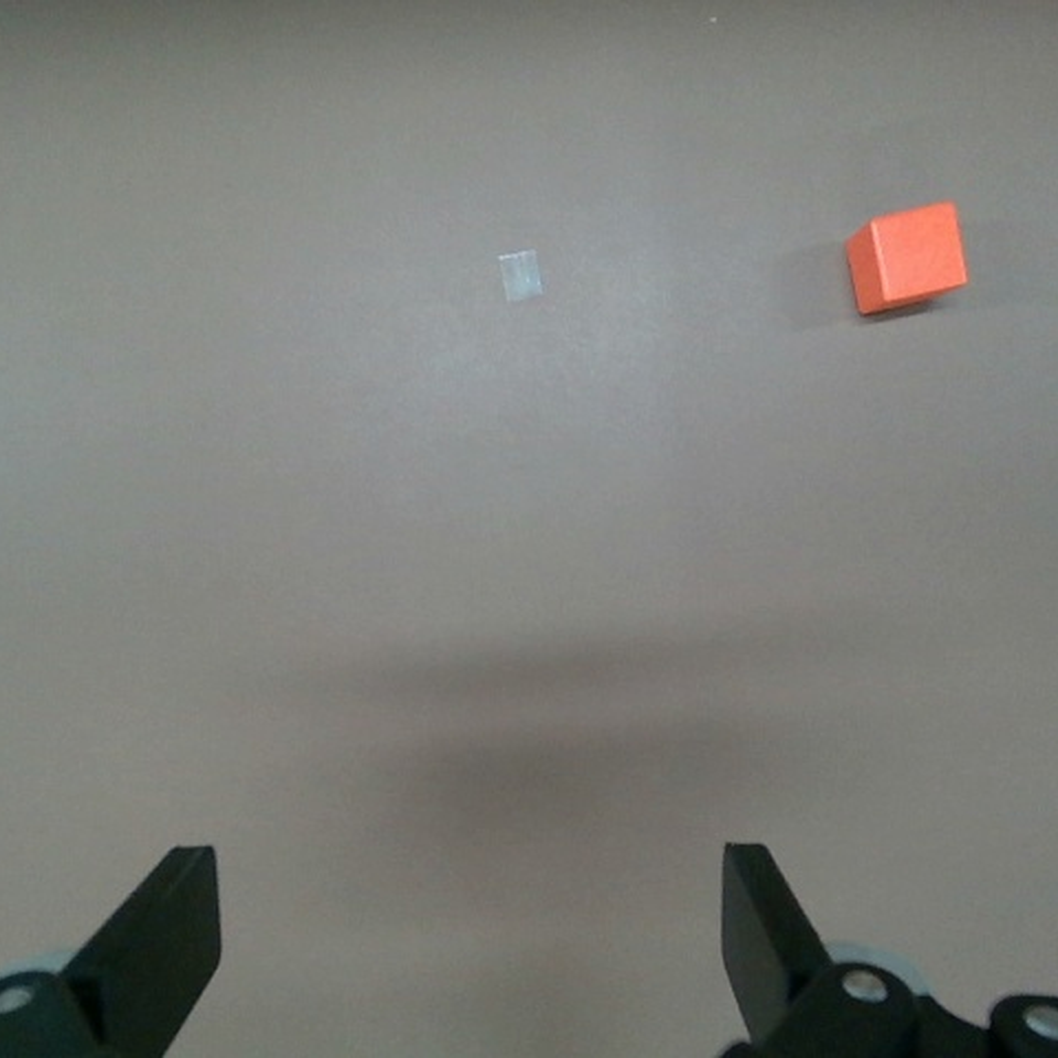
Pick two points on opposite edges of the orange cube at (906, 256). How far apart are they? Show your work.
Physical size ≈ 5.2 cm
Opposite edges: (896, 214), (917, 300)
Apparent size = √((917 - 896)² + (300 - 214)²) = 89 px
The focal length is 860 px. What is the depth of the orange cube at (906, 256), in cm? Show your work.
Distance from the camera = focal length · physical size / apparent size = 860 · 5.2 / 89 = 50.2 cm
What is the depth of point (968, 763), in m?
0.575
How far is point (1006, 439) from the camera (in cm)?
55.3
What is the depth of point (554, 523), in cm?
57.4
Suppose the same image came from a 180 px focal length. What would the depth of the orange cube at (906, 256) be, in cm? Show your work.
Distance from the camera = focal length · physical size / apparent size = 180 · 5.2 / 89 = 10.5 cm
